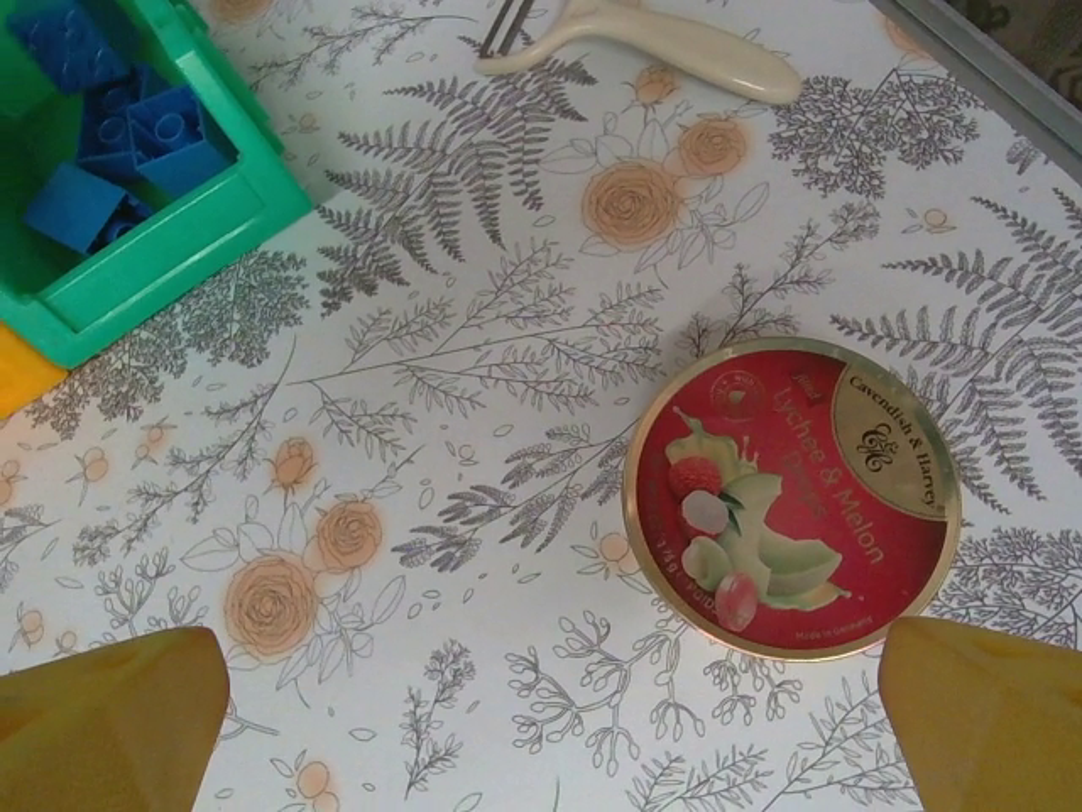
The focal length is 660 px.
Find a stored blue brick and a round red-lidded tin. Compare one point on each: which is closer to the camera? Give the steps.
Stored blue brick: at (80, 210), depth ≈ 27.2 cm
Round red-lidded tin: at (795, 499), depth ≈ 19.8 cm
Depths: 19.8 < 27.2
Closer to the camera: round red-lidded tin
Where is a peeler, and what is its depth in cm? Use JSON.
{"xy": [700, 49], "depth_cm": 26.4}
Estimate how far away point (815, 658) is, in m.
0.187
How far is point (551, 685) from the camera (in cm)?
23.3
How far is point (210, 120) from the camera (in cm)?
26.6
